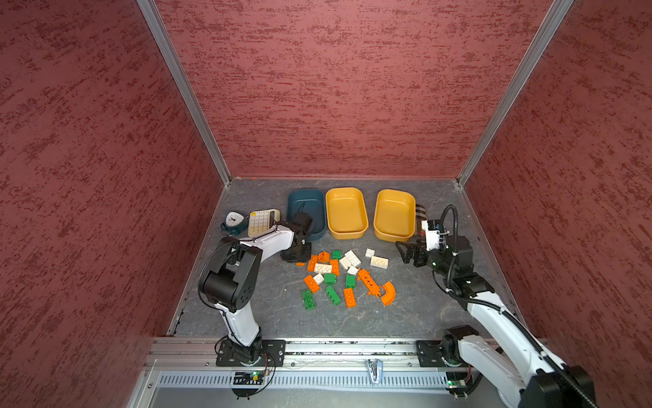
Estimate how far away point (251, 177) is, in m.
1.282
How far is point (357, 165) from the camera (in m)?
1.224
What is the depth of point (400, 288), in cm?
89.3
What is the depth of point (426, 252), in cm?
73.3
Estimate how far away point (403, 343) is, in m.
0.784
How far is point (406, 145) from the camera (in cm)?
112.1
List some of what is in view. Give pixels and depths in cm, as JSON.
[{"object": "white 2x4 lego brick", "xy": [350, 258], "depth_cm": 94.8}, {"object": "orange 2x4 lego", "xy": [350, 301], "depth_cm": 85.2}, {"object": "white lego block", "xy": [344, 260], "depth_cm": 94.4}, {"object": "orange long lego beam", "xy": [364, 276], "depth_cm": 90.4}, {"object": "small teal alarm clock", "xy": [234, 223], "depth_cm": 101.9}, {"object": "green lego cube", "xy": [350, 280], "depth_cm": 87.9}]
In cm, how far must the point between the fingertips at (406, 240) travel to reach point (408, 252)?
10.3
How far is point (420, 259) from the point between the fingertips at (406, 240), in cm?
10.6
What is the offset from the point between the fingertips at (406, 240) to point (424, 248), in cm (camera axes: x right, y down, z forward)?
2.1, 0.6, -10.7
